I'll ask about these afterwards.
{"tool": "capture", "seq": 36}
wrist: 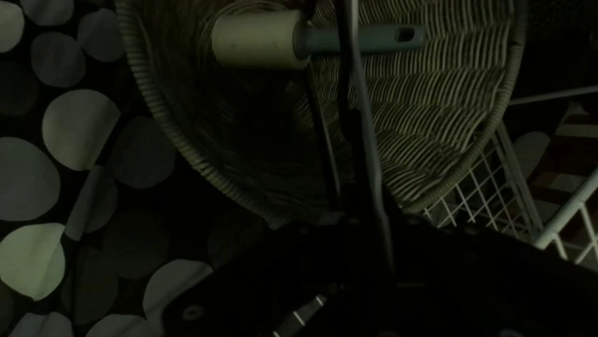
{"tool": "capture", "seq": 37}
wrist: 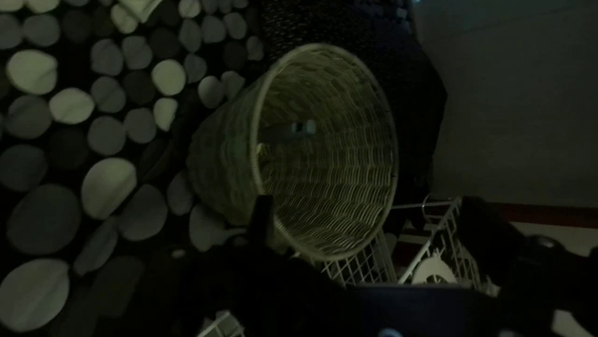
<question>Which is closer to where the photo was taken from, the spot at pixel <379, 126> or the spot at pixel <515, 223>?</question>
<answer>The spot at pixel <379, 126></answer>
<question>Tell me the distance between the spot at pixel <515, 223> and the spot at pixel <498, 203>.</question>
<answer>Approximately 10.1 cm</answer>
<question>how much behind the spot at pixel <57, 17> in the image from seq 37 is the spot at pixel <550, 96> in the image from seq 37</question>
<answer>Approximately 63.1 cm</answer>
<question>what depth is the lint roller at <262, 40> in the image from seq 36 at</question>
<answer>Approximately 37.0 cm</answer>
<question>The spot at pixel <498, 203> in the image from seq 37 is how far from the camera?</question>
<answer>Approximately 131.4 cm</answer>
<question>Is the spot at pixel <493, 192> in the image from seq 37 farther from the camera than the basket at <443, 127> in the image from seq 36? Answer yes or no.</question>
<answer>Yes</answer>
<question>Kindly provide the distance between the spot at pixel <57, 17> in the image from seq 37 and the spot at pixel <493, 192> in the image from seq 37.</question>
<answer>Approximately 138.7 cm</answer>
